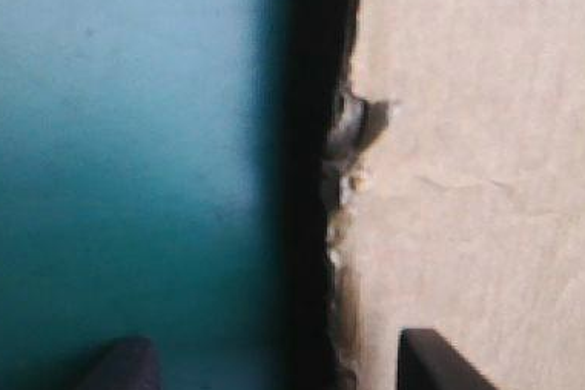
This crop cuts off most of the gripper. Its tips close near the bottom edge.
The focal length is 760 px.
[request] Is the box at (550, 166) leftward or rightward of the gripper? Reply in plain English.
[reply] Relative to my fingers, the box at (550, 166) is on my right.
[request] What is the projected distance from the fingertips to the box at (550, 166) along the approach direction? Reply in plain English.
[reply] In the gripper's forward direction, the gap from the tips to the box at (550, 166) measures 0.043 m.
